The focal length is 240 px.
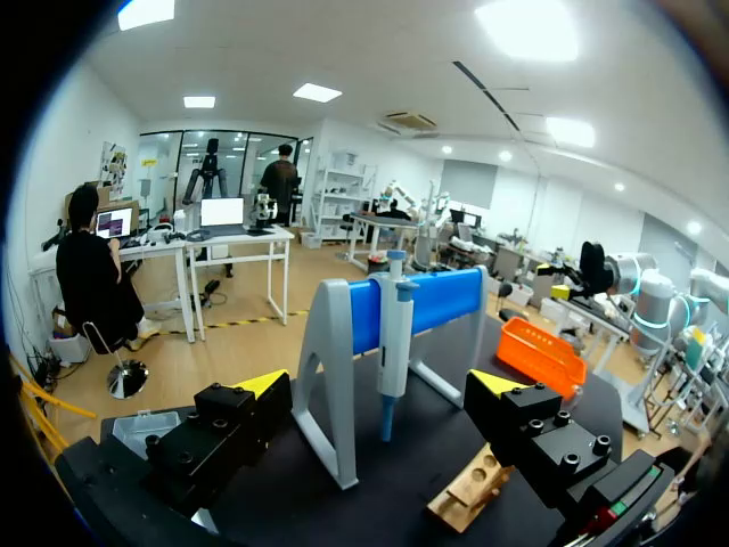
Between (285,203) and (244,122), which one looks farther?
(244,122)

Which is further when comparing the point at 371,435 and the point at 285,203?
the point at 285,203

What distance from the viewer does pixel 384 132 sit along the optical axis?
4509 mm

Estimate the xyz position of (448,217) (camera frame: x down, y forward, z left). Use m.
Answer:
(-0.981, 3.287, -1.037)

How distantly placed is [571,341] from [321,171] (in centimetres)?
480.3

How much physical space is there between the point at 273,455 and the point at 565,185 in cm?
569.0

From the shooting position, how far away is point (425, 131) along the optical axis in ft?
13.034

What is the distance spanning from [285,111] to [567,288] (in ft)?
16.725

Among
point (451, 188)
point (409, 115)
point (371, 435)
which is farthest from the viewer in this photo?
point (451, 188)

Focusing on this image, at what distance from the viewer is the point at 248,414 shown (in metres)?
0.068

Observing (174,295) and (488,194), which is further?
(488,194)

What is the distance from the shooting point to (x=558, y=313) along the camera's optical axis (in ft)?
8.937

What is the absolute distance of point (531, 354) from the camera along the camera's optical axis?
0.521 metres

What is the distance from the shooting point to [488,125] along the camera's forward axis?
2836 millimetres

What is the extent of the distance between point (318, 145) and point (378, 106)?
5.078 ft

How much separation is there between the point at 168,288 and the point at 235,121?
4.158 m

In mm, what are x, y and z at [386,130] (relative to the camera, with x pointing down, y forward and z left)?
(-3185, 4251, -216)

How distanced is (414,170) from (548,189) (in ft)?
10.711

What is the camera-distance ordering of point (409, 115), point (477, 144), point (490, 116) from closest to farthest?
1. point (490, 116)
2. point (409, 115)
3. point (477, 144)

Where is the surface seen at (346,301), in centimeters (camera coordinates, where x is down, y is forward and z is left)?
(1.4, 20.5, 2.5)

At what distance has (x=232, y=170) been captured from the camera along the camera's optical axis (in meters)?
4.288

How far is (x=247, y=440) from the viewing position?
0.063 m

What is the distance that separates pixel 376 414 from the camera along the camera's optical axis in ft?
1.276
